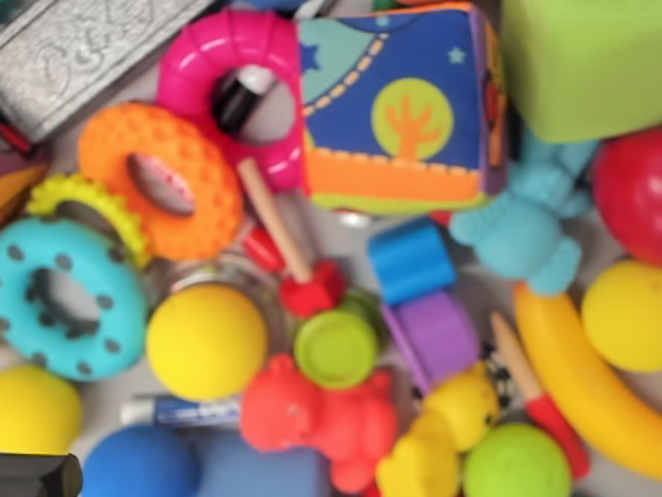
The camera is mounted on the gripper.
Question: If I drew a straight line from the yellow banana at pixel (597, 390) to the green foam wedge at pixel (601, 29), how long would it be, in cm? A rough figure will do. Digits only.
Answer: 20

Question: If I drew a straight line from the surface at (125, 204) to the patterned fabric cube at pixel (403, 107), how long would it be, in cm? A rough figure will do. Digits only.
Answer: 17

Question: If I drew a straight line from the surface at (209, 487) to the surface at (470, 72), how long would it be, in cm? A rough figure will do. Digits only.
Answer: 29

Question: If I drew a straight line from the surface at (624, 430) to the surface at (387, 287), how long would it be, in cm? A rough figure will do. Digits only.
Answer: 16

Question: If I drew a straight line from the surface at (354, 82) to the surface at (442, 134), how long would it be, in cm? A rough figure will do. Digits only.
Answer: 4

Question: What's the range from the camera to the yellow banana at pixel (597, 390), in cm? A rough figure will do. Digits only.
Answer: 41

